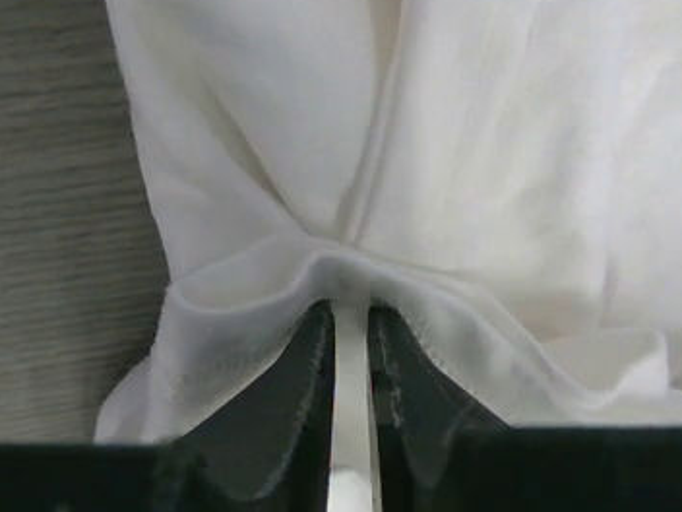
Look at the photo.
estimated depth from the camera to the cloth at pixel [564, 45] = 13 cm
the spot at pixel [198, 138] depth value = 13 cm
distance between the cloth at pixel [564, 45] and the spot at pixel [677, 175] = 4 cm
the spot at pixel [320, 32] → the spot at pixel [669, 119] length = 7 cm
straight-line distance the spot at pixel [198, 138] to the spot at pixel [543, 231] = 7 cm
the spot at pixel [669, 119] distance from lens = 14 cm
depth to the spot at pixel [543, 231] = 14 cm
